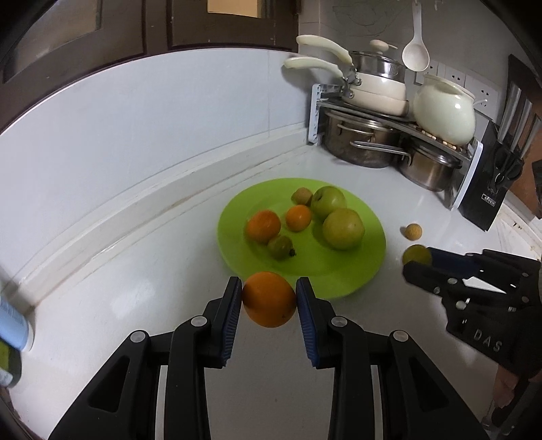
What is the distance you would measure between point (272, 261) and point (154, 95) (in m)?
0.283

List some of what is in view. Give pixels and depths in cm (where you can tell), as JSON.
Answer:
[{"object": "cream kettle", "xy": [444, 114]}, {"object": "green plate", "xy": [352, 274], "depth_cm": 21.5}, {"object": "black knife block", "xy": [488, 196]}]

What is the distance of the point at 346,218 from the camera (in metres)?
0.229

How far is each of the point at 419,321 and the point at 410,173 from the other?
366 millimetres

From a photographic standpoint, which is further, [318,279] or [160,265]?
[160,265]

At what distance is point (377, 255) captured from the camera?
0.750ft

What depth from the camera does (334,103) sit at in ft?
1.312

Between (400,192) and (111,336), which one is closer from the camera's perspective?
(111,336)

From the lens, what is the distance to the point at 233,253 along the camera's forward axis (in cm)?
23.4

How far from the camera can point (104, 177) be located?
0.223 meters

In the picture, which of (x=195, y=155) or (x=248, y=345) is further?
(x=195, y=155)

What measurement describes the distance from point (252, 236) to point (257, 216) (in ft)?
0.082

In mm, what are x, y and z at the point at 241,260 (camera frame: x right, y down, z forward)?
(-30, 34, 228)

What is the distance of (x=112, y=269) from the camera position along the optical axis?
0.231 metres

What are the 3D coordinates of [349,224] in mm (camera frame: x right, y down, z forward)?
(93, -6, 226)

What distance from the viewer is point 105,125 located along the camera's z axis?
18.7 centimetres

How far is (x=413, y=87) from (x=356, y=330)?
0.647 metres

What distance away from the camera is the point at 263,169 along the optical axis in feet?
1.369
